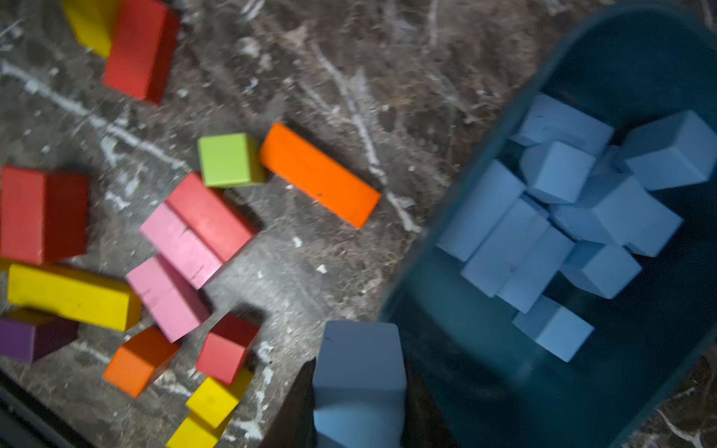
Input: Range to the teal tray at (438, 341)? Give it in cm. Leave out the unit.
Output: 20.9
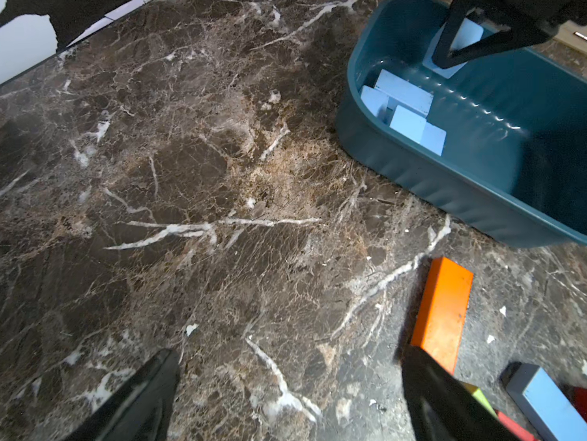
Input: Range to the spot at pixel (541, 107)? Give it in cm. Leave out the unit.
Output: 27.5
